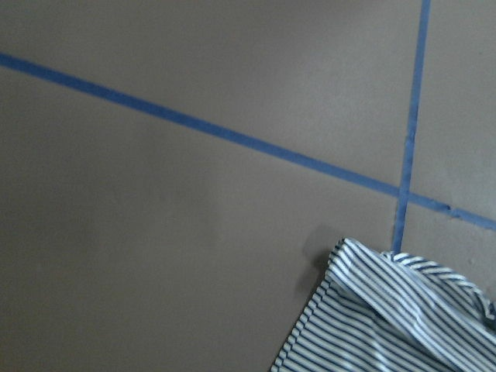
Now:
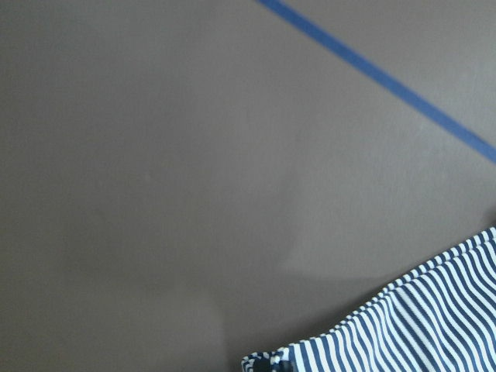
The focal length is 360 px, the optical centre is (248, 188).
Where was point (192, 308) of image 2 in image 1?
out of view
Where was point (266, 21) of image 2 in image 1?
[109, 116]
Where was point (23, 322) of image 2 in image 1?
out of view
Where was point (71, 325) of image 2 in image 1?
out of view
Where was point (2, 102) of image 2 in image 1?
out of view
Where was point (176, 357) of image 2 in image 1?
out of view
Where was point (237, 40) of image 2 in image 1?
[88, 140]
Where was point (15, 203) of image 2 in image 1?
out of view
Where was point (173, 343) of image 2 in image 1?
out of view
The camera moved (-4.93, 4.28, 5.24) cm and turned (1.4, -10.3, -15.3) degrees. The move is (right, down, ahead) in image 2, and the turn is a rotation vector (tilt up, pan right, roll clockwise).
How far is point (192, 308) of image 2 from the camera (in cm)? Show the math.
Same point in image 1: out of view, so can't triangulate
Estimated depth ≈ 20.0 cm
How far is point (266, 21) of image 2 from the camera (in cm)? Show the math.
Same point in image 1: (109, 116)
Lens distortion: small
Corrected for the turn = (109, 116) rotated by (-1.4, 10.3, 15.3) degrees = (200, 104)
Parallax in y = 104 - 21 = 83 px
Pixels from centre = 104 - 188 = -84 px
Depth = (focal length × move down - pixels from centre × move ahead) / parallax = (360 × 4.28 - (-84) × 5.24) / 83 = (1540.8 - (-440.16)) / 83 = 1980.96 / 83 = 23.9 cm
